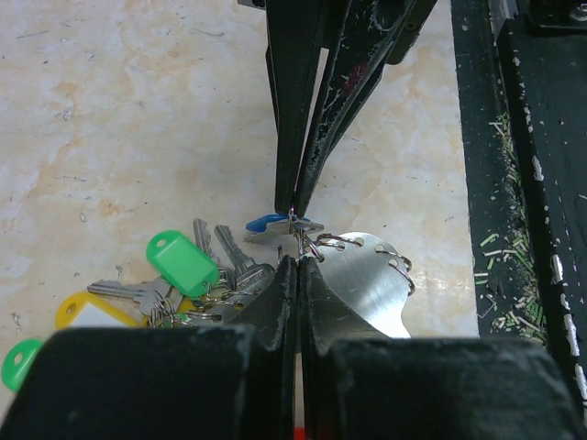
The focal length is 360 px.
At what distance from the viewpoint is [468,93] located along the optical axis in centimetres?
26.6

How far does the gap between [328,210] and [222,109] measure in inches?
4.12

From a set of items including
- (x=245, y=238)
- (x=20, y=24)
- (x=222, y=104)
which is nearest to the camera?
(x=245, y=238)

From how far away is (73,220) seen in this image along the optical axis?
0.206 meters

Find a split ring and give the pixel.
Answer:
[316,243]

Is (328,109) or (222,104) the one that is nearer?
(328,109)

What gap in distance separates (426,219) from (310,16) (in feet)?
0.438

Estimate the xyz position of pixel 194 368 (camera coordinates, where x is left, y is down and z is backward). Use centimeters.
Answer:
(0.9, 1.3, -3.2)

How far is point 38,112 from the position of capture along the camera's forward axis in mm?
245

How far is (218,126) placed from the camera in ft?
0.774

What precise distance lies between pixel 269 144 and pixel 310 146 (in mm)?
106

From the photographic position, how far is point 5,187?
217 millimetres

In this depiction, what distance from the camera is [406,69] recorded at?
0.844 feet

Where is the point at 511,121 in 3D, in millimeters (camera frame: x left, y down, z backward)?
(-150, -70, -250)

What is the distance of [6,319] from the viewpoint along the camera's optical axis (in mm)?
180

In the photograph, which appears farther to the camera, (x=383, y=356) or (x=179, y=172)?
(x=179, y=172)

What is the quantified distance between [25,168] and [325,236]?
199 mm

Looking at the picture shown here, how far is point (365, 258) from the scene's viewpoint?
154mm
